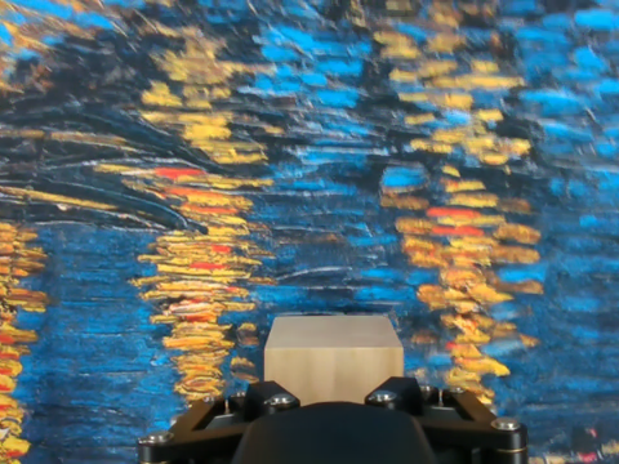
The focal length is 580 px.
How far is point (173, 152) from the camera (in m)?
0.310
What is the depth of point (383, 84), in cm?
30.7
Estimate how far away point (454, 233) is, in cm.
30.7
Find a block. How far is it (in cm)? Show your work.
Location: (333, 353)
Edge pixels: (265, 360), (402, 360)
Span in the image = 402 - 265 = 137 px
Physical span ≈ 5.1 cm
Distance from the camera = focal length · physical span / span in the image = 580 · 5.1 / 137 = 21.6 cm
